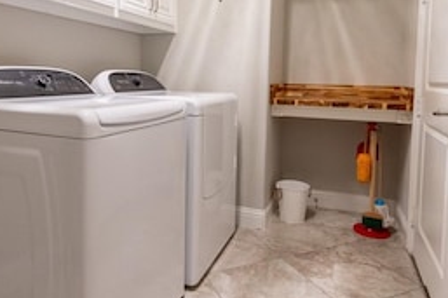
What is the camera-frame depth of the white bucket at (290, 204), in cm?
251.6
